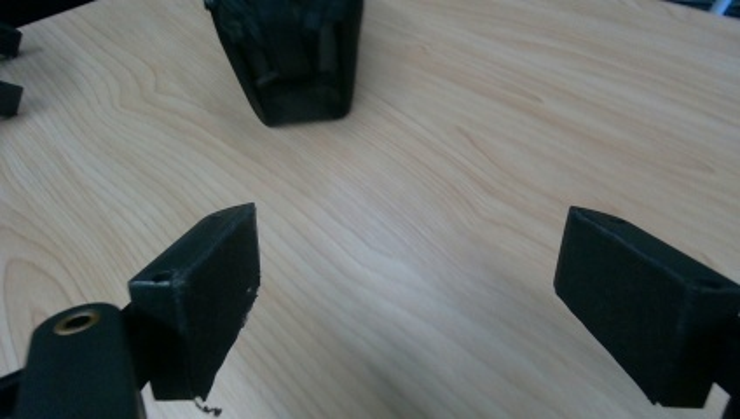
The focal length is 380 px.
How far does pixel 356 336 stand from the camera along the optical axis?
0.515 feet

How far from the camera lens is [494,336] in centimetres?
15.4

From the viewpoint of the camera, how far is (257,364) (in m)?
0.152

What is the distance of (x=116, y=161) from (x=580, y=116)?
28.8 centimetres

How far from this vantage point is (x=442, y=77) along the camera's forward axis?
0.268m

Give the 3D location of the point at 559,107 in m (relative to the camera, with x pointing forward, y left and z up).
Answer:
(0.242, -0.122, 0.065)

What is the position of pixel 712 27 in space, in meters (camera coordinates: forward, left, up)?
(0.293, -0.266, 0.141)

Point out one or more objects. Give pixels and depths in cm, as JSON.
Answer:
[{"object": "pouch", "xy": [292, 56], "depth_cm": 20.3}]

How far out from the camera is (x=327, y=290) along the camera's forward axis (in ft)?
0.559

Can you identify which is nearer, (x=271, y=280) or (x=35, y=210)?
(x=271, y=280)

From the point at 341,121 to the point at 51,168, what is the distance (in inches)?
7.04

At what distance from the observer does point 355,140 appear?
0.231 m

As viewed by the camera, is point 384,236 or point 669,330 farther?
point 384,236

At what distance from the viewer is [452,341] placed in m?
0.154

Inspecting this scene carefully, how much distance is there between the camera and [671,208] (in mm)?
189

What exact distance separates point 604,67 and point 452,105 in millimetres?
119

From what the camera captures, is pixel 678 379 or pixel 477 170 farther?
pixel 477 170

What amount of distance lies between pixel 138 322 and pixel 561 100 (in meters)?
0.262
